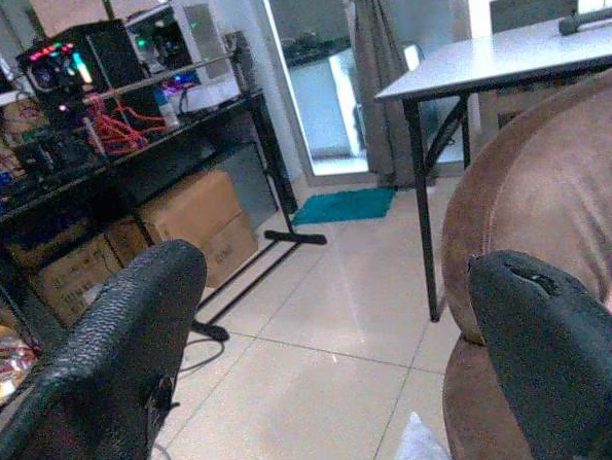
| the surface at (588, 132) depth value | 64.8 centimeters. |
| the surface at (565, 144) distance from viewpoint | 64.8 centimeters. |
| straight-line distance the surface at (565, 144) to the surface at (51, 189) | 131.0 centimeters. |
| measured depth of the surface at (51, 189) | 125.3 centimeters. |
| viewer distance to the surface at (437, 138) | 108.2 centimeters. |
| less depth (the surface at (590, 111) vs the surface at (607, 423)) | The surface at (607, 423). |
